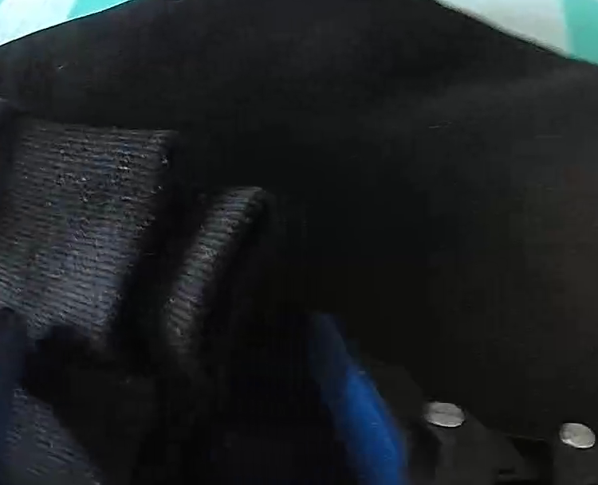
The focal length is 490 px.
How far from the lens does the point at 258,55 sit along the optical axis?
15.2cm

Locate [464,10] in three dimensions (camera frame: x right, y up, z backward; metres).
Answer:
(0.074, 0.092, -0.182)

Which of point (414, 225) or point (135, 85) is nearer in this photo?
point (414, 225)

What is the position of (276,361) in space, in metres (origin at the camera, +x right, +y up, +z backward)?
(-0.005, -0.028, -0.115)

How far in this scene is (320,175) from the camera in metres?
0.14

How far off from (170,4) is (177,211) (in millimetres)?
96

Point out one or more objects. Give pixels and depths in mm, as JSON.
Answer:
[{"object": "pants", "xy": [447, 158], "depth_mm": 131}, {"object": "ribbed cuffs", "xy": [88, 222], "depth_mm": 105}]

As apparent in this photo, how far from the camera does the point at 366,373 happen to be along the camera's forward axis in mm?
95

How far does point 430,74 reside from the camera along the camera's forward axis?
13.9cm

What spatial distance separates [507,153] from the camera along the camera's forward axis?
126 millimetres

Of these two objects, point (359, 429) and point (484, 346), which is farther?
point (484, 346)

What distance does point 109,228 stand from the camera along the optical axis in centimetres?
10.3

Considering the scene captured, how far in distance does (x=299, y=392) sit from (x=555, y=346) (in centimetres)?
6.8

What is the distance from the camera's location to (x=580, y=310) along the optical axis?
0.12 m

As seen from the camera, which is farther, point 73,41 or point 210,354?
point 73,41

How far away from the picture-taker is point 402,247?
12.9 cm

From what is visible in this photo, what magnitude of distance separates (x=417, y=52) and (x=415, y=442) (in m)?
0.11

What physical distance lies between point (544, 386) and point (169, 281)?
9.8 cm
